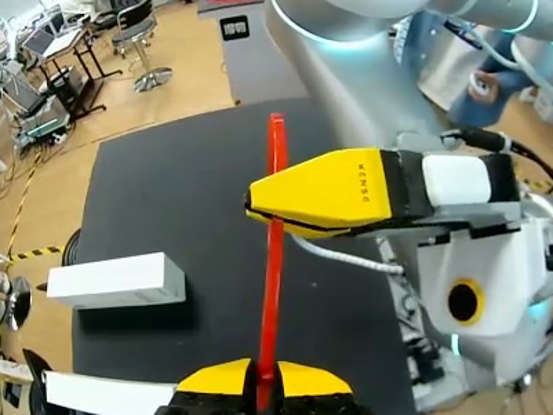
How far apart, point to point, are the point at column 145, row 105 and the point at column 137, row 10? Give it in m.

Approximately 0.83 m

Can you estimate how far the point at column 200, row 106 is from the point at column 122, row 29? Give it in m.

Approximately 0.90 m

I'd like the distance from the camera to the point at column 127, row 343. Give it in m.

Approximately 0.48 m

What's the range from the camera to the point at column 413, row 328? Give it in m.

Approximately 1.05 m

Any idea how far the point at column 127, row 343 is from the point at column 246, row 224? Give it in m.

Approximately 0.36 m

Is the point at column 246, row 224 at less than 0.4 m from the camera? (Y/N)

N

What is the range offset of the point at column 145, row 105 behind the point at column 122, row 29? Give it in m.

Approximately 0.52 m

